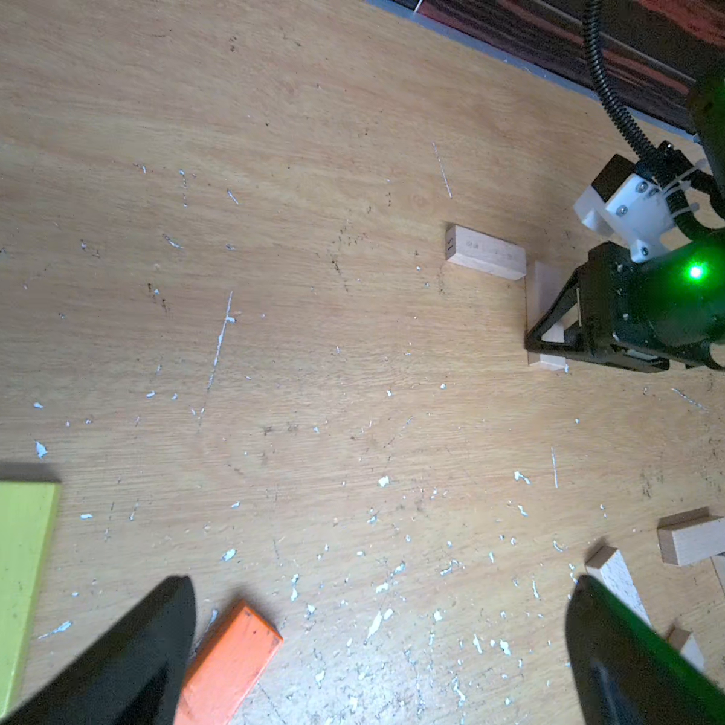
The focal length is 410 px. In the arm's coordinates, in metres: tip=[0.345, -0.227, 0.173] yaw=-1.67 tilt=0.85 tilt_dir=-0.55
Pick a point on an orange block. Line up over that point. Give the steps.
Orange block: pixel (231, 663)
Where the gripper would land: (246, 533)
Error right in the picture ~ -0.005 m
Error up in the picture ~ -0.057 m
Picture right, in the arm's axes = (cos(yaw), sin(yaw)) = (cos(-1.67), sin(-1.67)) = (-0.099, -0.995)
Picture up, in the arm's axes = (-sin(yaw), cos(yaw)) = (0.995, -0.099)
Move = error right * picture right + error up * picture up = -0.005 * (-0.099, -0.995) + (-0.057) * (0.995, -0.099) = (-0.056, 0.011) m
New position = tip + move = (0.345, -0.227) + (-0.056, 0.011) = (0.289, -0.216) m
Length of the move = sqrt((-0.056)**2 + 0.011**2) = 0.057 m
Lined up to begin with (within 0.02 m)? 0.057 >= 0.02, so no
